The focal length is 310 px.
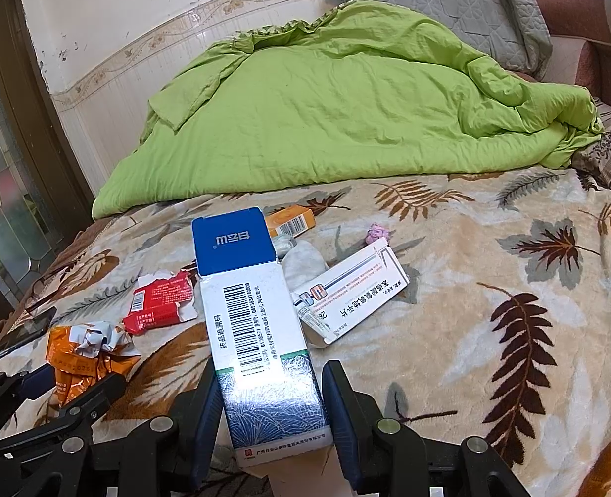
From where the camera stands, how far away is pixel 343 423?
0.259 ft

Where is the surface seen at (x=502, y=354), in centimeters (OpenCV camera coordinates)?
(15.0, 7.2, 18.2)

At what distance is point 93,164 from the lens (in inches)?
41.18

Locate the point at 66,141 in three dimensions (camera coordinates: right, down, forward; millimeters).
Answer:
(-950, -484, 906)

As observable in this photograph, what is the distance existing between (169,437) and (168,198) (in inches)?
25.94

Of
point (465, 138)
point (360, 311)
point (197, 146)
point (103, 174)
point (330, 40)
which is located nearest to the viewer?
point (360, 311)

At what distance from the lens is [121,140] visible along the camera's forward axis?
3.343ft

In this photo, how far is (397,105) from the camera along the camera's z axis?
58.3 centimetres

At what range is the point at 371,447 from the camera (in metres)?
0.067

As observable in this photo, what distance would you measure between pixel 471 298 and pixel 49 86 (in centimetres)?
150.3

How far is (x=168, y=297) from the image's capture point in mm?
330

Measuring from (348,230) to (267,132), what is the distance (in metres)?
0.334

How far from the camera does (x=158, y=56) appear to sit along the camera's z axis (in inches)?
32.88

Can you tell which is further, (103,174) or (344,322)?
(103,174)

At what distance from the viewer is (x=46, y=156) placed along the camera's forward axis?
0.822 meters

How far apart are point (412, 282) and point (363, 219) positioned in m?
0.145

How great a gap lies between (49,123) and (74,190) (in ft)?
1.063

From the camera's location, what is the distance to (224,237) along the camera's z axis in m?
0.125

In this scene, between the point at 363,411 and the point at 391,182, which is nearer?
the point at 363,411

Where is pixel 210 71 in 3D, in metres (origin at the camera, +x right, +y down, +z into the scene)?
(-0.227, -0.466, 0.658)

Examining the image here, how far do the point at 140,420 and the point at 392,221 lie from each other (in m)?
0.364

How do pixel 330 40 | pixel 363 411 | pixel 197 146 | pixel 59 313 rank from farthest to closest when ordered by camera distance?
pixel 330 40 → pixel 197 146 → pixel 59 313 → pixel 363 411

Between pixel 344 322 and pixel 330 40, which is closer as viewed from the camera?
pixel 344 322
